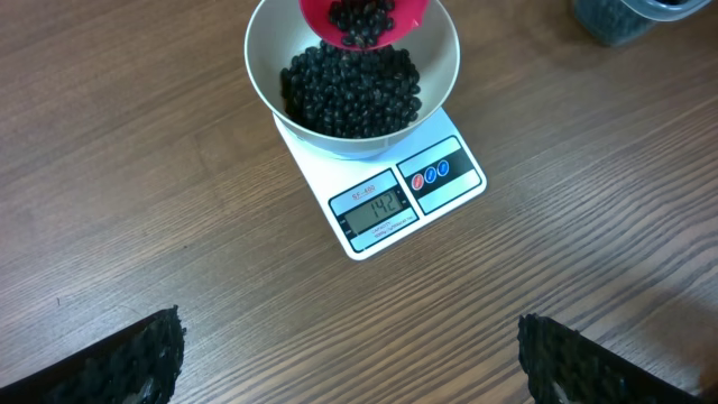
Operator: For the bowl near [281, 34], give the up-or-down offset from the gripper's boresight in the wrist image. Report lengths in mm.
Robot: 65 millimeters up
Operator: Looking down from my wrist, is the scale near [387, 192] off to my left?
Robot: nope
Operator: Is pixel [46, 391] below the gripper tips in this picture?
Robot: yep
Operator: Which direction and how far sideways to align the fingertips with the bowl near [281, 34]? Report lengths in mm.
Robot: 70 millimeters left
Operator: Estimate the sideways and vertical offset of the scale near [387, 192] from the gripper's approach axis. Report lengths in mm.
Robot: 25 millimeters right, then 67 millimeters down
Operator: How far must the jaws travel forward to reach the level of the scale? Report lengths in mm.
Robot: 235 millimeters
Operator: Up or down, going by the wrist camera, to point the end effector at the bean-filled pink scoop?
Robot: up
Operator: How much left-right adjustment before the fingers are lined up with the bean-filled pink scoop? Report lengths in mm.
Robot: 2 millimeters left
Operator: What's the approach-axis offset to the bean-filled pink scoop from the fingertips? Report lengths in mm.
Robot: 207 millimeters
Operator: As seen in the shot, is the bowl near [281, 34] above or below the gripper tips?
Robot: above
